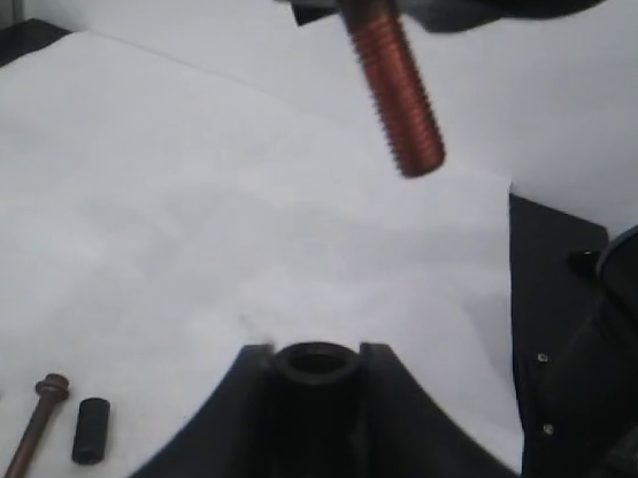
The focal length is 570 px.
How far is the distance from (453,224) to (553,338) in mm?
178

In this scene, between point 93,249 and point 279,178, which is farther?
point 279,178

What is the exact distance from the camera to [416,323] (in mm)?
514

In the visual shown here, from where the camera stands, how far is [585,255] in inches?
25.81

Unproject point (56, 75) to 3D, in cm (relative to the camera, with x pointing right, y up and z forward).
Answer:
(-34.8, 21.8, 75.2)

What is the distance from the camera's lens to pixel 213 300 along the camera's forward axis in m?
0.486

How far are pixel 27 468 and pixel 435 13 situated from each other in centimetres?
33.5

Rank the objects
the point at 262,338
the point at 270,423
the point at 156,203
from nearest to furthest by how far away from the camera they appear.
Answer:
the point at 270,423 < the point at 262,338 < the point at 156,203

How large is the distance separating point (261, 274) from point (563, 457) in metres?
0.284

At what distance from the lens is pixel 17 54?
74.5 cm

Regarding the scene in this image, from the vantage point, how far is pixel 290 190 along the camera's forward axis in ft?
2.142

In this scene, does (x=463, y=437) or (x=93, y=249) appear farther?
(x=93, y=249)

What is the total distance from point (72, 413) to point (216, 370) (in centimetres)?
10.0

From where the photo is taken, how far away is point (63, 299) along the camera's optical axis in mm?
453

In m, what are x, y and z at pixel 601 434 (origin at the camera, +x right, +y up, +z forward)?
(0.201, -0.139, 0.413)

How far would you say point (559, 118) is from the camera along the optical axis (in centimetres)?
61.4

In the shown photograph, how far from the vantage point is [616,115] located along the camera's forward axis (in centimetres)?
59.5
